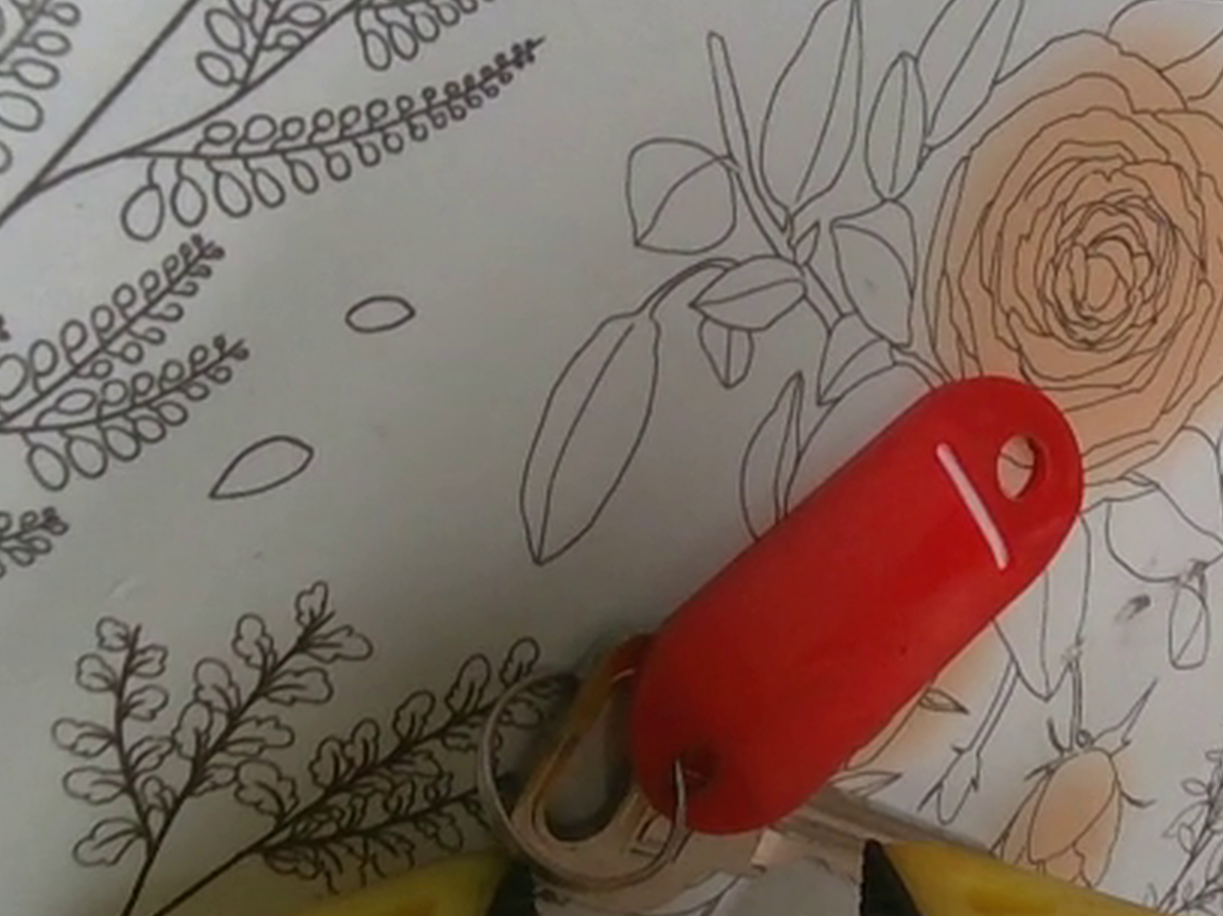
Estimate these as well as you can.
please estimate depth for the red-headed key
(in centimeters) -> 9.4 cm.
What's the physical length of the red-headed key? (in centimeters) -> 4.9 cm.
